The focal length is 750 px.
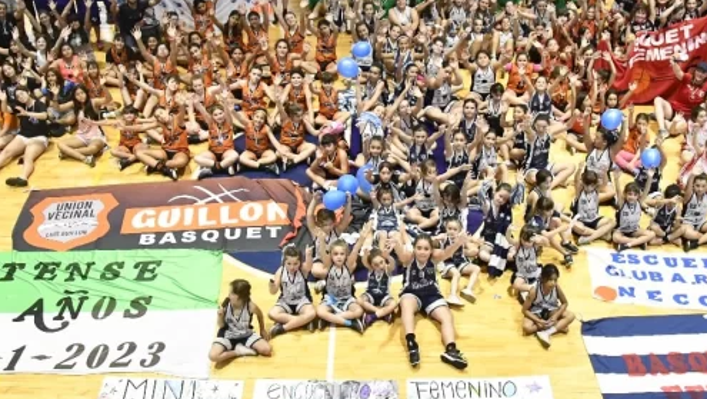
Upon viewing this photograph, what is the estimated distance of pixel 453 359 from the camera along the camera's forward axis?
722 centimetres

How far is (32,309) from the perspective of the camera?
7.91m

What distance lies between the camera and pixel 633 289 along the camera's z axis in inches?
317

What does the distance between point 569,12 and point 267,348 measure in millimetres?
8221

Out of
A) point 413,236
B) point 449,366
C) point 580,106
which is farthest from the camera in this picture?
point 580,106

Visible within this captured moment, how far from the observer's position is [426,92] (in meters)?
10.7

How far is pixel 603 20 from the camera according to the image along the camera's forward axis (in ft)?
38.3

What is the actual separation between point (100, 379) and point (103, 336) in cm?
49

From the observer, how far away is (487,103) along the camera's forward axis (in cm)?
1052

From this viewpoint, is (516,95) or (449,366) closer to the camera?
(449,366)

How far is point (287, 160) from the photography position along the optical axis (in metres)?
9.99

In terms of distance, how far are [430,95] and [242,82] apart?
2.81 meters

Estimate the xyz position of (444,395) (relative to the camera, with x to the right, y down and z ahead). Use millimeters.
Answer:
(847, 1802, 6951)

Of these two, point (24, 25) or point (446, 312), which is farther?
point (24, 25)

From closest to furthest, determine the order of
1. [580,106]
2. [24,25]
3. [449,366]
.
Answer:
1. [449,366]
2. [580,106]
3. [24,25]

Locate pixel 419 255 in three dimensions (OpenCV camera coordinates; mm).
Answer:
(651, 547, 7383)

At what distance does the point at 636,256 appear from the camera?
8.45 m

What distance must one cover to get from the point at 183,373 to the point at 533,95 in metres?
5.93

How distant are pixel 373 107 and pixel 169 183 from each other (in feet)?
9.60

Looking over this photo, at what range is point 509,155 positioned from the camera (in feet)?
32.5

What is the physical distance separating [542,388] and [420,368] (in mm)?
1158

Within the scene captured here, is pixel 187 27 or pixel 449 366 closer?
pixel 449 366

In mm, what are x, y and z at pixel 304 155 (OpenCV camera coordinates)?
(-647, -597, 10048)
